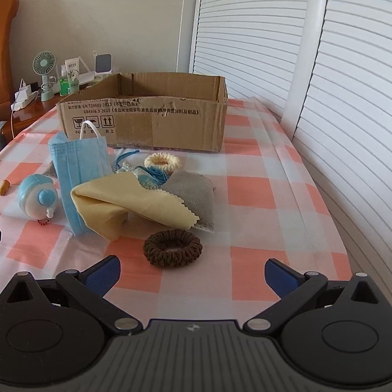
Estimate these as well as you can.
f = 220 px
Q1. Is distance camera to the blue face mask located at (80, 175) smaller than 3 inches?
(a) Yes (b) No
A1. (b) No

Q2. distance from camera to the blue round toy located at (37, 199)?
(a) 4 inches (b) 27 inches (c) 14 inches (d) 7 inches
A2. (d) 7 inches

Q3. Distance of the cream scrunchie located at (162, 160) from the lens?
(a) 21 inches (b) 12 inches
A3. (b) 12 inches

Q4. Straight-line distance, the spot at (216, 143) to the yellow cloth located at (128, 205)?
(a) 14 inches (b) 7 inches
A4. (b) 7 inches

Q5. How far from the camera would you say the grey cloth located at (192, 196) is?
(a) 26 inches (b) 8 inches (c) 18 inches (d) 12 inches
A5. (b) 8 inches

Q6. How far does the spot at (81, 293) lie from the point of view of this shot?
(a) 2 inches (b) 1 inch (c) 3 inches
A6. (c) 3 inches

